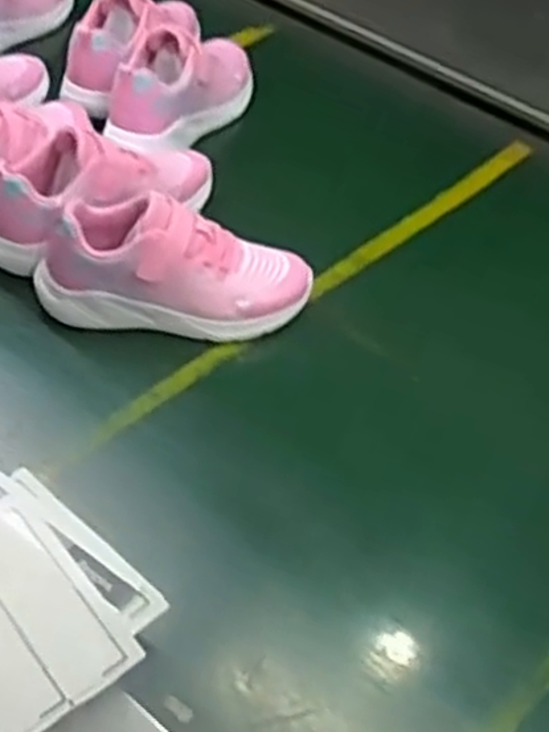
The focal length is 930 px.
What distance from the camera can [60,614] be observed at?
0.542 m

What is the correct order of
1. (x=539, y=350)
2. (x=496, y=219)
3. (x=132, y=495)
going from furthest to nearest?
(x=496, y=219), (x=539, y=350), (x=132, y=495)

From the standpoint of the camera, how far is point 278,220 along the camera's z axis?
0.914 m

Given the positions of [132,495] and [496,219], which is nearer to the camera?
[132,495]

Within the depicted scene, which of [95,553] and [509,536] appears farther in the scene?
[509,536]

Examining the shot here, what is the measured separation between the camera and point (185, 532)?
2.176 ft

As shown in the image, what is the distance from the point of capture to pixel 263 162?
983mm

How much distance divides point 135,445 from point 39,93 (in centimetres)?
46.9

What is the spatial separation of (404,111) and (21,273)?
49.7cm

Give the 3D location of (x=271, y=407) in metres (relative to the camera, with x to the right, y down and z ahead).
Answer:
(-0.002, 0.033, 0.746)

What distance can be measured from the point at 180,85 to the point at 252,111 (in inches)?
5.27

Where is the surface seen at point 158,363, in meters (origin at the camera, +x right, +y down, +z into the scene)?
(-0.097, -0.002, 0.769)

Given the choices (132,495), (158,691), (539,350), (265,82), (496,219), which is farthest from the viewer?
(265,82)

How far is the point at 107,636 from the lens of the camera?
1.768 ft

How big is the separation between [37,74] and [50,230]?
0.292 metres

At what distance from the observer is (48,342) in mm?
771

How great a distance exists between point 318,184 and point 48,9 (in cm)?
40.3

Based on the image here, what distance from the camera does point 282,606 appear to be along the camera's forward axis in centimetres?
64.0

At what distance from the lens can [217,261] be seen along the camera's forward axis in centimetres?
77.2

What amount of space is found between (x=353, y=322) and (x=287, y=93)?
0.371 metres

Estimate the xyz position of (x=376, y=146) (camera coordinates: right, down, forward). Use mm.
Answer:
(107, -232, 1033)

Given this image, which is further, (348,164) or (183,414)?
(348,164)

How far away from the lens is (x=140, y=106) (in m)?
0.916
